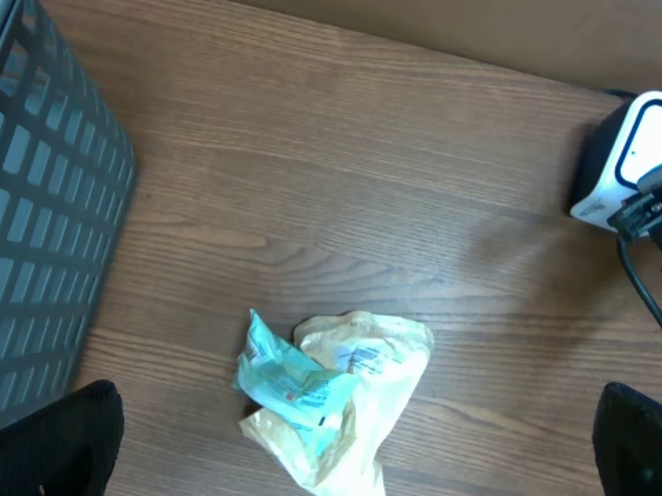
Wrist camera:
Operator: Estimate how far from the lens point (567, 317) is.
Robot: around 45.9 centimeters
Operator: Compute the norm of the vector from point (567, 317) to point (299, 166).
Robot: around 32.5 centimeters
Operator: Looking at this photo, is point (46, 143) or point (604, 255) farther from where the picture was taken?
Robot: point (604, 255)
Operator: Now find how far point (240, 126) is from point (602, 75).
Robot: around 39.9 centimeters
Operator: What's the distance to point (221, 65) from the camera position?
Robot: around 49.3 centimeters
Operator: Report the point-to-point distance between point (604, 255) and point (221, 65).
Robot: around 46.6 centimeters
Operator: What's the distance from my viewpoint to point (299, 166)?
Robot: around 47.8 centimeters
